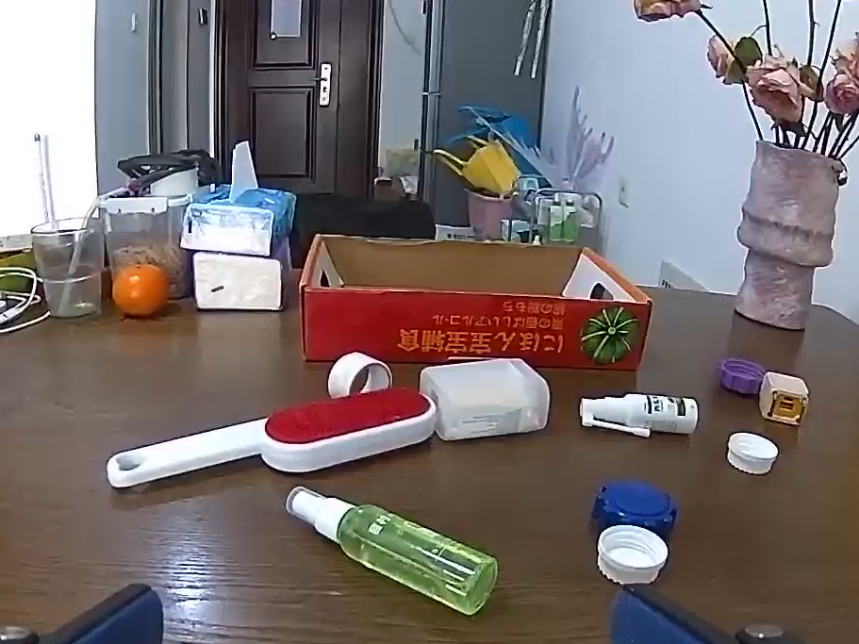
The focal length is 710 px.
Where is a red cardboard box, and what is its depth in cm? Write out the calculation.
Location: (389, 300)
Opposite edges: (301, 297), (650, 309)
Size in pixels = √((650 − 301)² + (309 − 297)²) = 349 px
Physical size ≈ 32.2 cm
Depth = focal length × physical size ÷ size in pixels = 710 × 32.2 ÷ 349 = 65.5 cm
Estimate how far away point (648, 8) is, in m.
0.605
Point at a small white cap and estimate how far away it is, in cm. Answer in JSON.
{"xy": [630, 555], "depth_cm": 38.1}
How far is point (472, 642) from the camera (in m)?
0.334
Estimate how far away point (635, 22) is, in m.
1.876
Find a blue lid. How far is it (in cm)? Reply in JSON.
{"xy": [640, 504], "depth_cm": 41.9}
